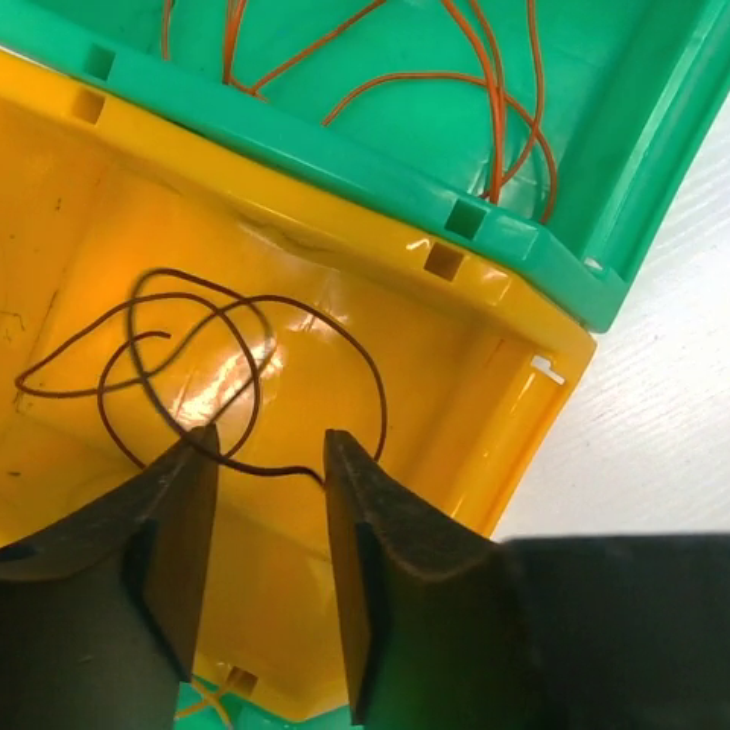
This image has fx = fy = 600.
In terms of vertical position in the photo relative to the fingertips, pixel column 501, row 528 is further down.
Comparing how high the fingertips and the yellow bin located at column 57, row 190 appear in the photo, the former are lower.
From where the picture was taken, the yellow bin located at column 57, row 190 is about 17.7 cm away.
